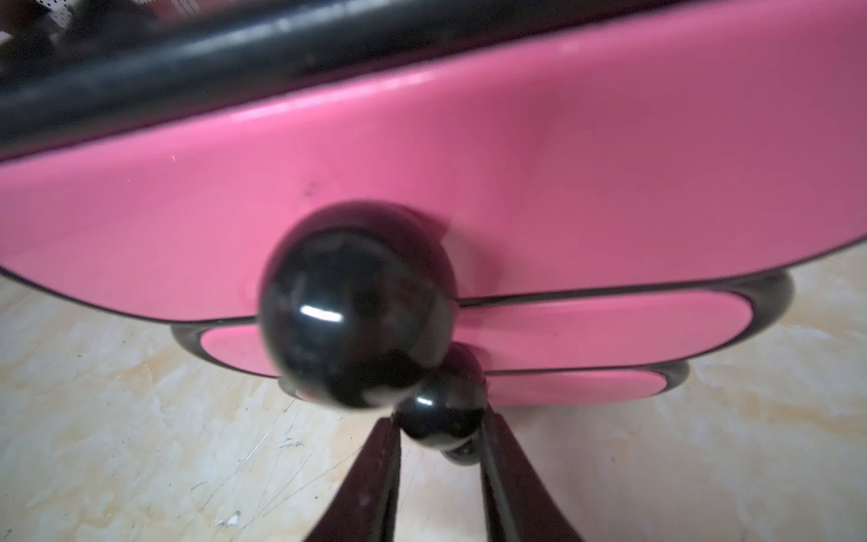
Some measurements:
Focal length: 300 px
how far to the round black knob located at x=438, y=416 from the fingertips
1.4 cm

